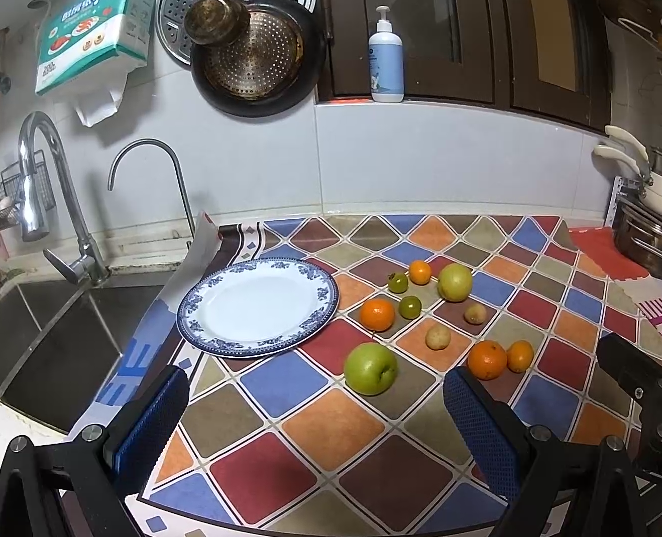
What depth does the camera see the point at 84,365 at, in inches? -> I'd estimate 13.2 inches.
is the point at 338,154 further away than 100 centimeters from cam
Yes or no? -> no
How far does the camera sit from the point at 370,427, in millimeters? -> Close to 244 millimeters.
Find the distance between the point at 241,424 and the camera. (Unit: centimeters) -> About 24.9 centimeters from the camera.
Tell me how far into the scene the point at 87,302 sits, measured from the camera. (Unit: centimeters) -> 47.6 centimeters.
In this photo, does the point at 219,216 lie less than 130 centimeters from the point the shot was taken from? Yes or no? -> yes
